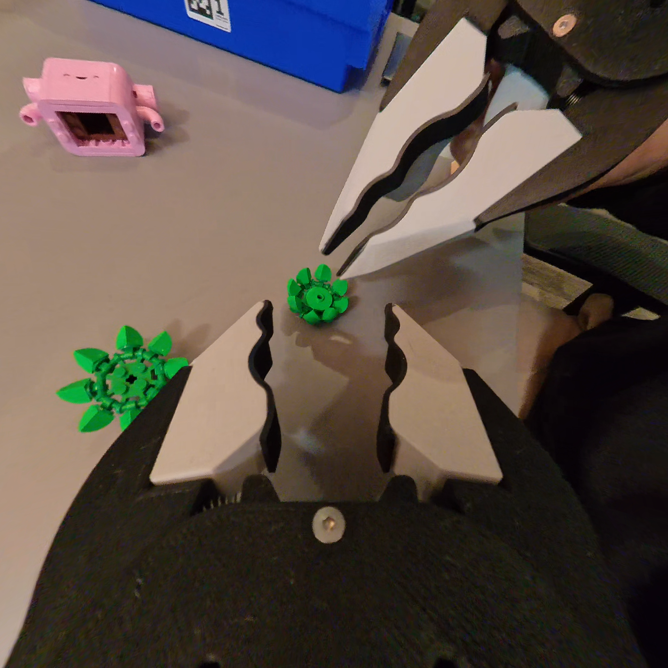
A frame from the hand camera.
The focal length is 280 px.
### Checking: how far is the blue bin at <289, 39> from my camera right now?
Options: 25.1 cm | 39.5 cm
25.1 cm

### What's the z-distance of the grey table at <223, 202> from the camera?
Options: 5.3 cm | 20.3 cm | 10.4 cm | 2.7 cm
20.3 cm

### Is the surface at <512, 179> or is the surface at <253, 232> the farther one from the camera?
Options: the surface at <512, 179> | the surface at <253, 232>
the surface at <253, 232>

